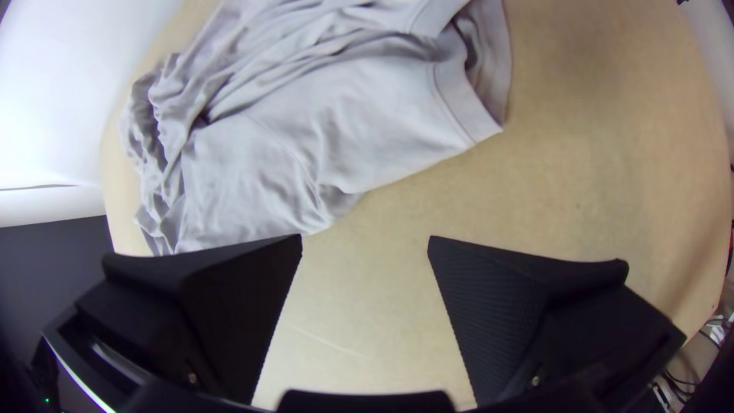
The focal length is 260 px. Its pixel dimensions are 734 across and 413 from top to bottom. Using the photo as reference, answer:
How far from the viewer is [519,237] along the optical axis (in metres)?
0.16

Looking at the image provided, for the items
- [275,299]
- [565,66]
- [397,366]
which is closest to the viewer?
[275,299]

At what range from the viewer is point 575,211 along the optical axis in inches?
5.75

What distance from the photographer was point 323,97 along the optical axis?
20.5 cm

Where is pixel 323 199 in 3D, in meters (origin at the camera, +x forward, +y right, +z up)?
(0.211, -0.034, -0.021)

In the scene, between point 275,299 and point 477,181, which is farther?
point 477,181

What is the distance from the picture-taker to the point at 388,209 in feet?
0.64

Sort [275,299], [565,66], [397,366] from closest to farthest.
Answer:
[275,299]
[565,66]
[397,366]

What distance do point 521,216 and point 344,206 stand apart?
0.440ft

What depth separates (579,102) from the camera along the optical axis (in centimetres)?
14.1

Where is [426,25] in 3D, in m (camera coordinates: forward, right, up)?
(0.168, 0.045, 0.110)

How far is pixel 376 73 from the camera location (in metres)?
0.19

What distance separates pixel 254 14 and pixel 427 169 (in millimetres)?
226

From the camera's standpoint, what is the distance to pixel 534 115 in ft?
0.51

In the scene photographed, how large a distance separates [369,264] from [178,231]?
10.10 inches

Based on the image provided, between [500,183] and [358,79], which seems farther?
[358,79]

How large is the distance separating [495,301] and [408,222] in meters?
0.13

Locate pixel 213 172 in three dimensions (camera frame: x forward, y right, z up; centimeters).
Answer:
(23.7, -15.5, 0.2)

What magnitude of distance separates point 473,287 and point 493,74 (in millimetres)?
150

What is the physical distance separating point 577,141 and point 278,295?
0.21 metres

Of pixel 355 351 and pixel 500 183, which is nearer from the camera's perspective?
pixel 500 183

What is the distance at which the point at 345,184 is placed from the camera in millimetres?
203

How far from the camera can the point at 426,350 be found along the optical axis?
0.19m
